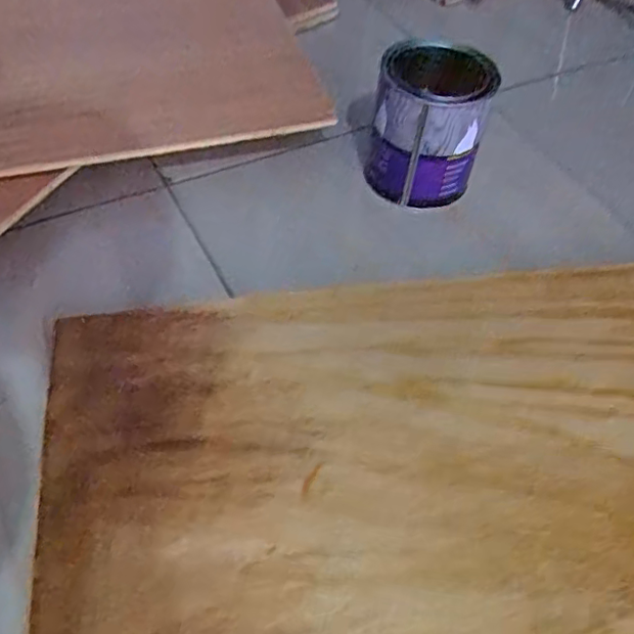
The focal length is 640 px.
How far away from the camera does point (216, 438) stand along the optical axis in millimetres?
458

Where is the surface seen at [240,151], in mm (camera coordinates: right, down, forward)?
(-75, -162, 625)

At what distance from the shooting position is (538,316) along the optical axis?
1.781 feet

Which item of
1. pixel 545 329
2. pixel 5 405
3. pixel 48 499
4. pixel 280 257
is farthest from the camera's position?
pixel 280 257

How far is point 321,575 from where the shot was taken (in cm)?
40.3

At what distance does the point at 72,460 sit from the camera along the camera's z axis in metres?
0.45

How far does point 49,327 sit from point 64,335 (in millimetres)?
20

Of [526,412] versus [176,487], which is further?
[526,412]

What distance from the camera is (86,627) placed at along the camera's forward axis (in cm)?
38.2

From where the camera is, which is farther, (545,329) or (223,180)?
(223,180)

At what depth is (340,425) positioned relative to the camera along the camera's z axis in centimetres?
46.6

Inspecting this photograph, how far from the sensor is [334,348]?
1.673 ft

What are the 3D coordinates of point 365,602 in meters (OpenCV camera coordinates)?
(0.030, 0.177, 0.395)

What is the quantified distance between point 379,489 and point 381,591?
2.62 inches

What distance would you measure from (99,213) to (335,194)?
0.24 m

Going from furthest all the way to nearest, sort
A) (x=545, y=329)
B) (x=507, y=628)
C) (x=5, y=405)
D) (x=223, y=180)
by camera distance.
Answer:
(x=223, y=180), (x=545, y=329), (x=5, y=405), (x=507, y=628)

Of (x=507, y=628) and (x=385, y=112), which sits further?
(x=385, y=112)

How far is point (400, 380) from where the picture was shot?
0.49m

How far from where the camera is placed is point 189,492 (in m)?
0.43

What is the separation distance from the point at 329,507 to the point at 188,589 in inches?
4.06

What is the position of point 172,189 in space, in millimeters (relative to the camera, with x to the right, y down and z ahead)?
(-147, -129, 646)

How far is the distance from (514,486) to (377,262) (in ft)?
1.09
